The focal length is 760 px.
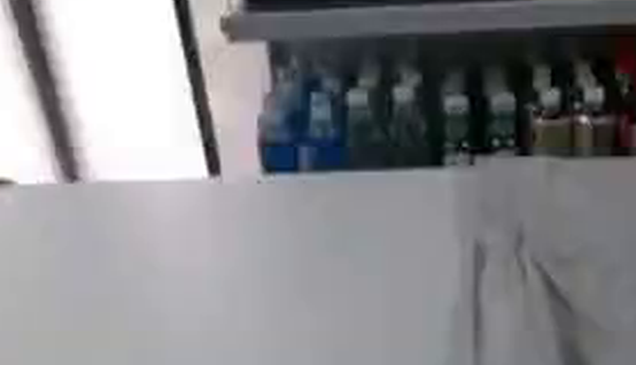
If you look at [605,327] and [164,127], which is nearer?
[605,327]

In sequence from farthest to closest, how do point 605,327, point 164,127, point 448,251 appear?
point 164,127 > point 448,251 > point 605,327

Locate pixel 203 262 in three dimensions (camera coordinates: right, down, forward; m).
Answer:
(-0.051, 0.037, 0.353)

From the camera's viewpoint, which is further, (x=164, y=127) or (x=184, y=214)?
(x=164, y=127)

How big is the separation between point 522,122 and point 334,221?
2.932 ft

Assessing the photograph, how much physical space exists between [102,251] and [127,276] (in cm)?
3.1

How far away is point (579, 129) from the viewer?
1142 millimetres

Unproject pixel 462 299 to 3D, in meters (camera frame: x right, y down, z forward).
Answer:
(0.058, 0.047, 0.296)

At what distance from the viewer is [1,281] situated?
361 mm

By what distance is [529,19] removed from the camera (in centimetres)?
108.7

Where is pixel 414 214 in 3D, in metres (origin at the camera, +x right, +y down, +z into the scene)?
(0.048, 0.016, 0.369)

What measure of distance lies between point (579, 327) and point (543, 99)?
0.94 m

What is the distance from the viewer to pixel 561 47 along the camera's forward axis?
1333 mm

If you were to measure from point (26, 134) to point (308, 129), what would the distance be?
1144mm

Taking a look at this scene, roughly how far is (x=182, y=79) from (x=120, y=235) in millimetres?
1610

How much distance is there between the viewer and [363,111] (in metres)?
1.19

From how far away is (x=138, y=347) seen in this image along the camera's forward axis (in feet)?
0.98

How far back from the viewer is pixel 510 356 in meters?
0.26

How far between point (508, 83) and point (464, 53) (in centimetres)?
12.2

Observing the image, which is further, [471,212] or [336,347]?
[471,212]

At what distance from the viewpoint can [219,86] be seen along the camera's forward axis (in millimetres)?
1644

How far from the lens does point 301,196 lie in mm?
405

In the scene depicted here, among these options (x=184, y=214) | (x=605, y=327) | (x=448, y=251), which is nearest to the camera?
(x=605, y=327)
